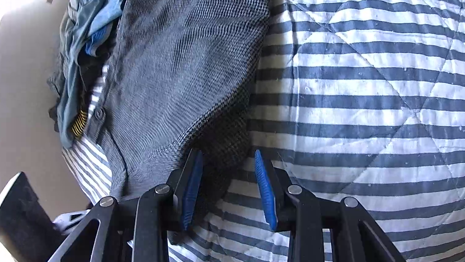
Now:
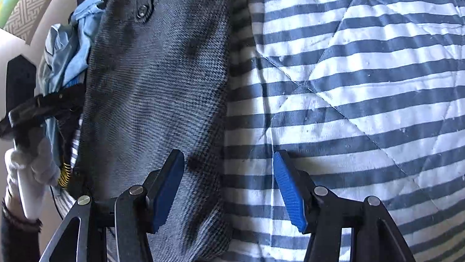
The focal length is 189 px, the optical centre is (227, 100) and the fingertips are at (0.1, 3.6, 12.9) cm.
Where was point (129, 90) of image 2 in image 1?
[166, 27]
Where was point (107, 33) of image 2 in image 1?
out of view
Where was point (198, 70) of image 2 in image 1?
[242, 7]
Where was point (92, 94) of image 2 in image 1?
[125, 34]
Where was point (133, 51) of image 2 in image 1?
out of view
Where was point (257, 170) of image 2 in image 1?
[284, 87]
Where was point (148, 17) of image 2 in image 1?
out of view
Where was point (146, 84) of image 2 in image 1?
[192, 18]
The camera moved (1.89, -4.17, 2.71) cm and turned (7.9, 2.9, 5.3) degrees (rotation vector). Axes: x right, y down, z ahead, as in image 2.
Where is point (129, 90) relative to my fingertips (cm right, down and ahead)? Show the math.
Same point in image 1: (166, 27)
Lens distortion: too large to triangulate
Estimated depth ≈ 18.1 cm
Right of the camera ≈ -10.4 cm
Down from the camera ≈ -1.0 cm
From the fingertips = (right, down, depth) − fingertips = (-10.4, -1.0, 18.1) − (0.1, 3.6, 12.9) = (-10.5, -4.6, 5.2) cm
Between the fingers? no
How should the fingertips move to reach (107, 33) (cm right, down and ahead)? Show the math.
Same point in image 1: out of view, so can't triangulate
Estimated depth ≈ 21.7 cm
Right of the camera ≈ -17.2 cm
Down from the camera ≈ -9.6 cm
From the fingertips = (right, down, depth) − fingertips = (-17.2, -9.6, 21.7) − (0.1, 3.6, 12.9) = (-17.3, -13.2, 8.8) cm
Between the fingers? no
